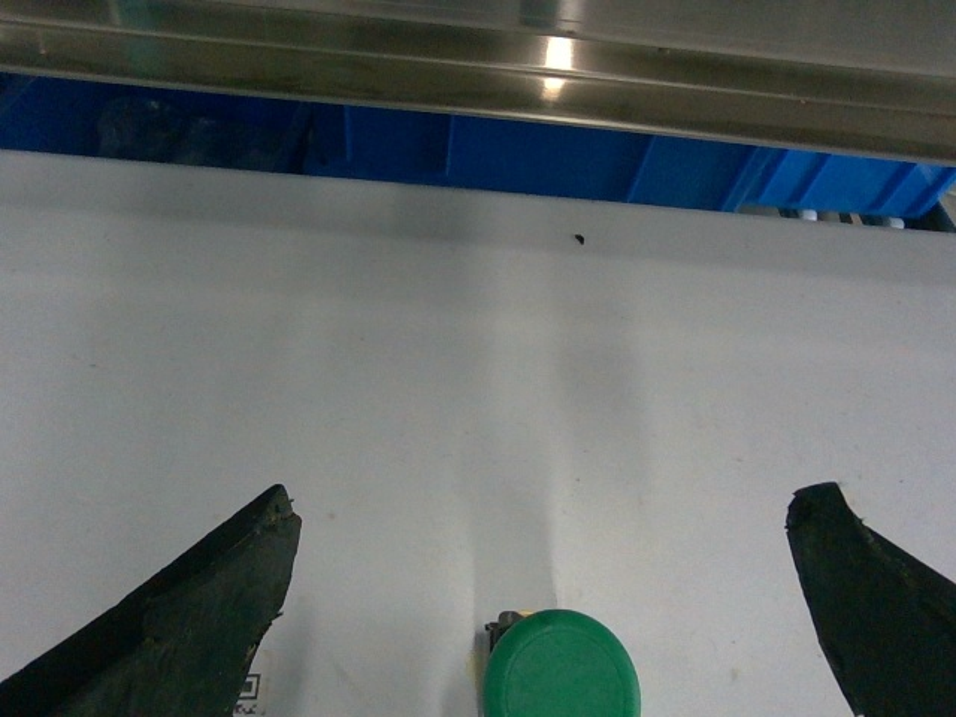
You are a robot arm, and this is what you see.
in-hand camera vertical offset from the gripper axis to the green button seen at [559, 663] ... down 5 cm
